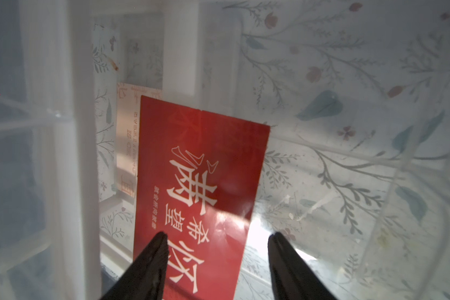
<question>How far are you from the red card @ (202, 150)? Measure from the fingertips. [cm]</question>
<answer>4.8</answer>
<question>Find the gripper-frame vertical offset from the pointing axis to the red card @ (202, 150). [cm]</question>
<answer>3.4 up</answer>
